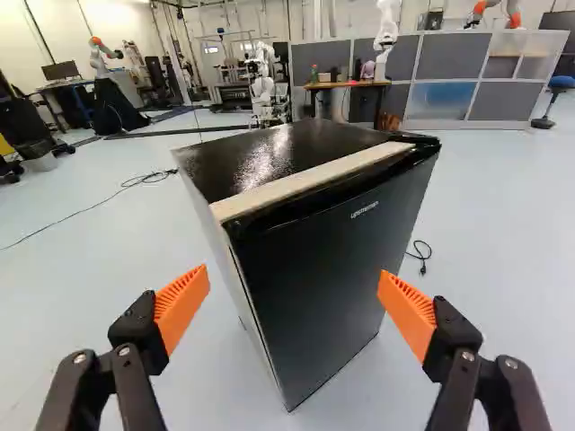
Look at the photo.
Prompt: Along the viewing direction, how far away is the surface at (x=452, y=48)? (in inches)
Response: Close to 104.6 inches.

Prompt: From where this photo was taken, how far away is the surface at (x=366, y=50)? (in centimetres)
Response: Around 257.9 centimetres.

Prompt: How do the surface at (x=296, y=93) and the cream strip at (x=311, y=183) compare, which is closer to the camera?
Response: The cream strip at (x=311, y=183) is nearer.

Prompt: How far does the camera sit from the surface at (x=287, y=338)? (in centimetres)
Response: Roughly 45.1 centimetres from the viewpoint.

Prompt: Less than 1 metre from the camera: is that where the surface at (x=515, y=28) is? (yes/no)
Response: no

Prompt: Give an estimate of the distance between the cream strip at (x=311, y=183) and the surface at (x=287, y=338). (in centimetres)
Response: My estimate is 32.7 centimetres.

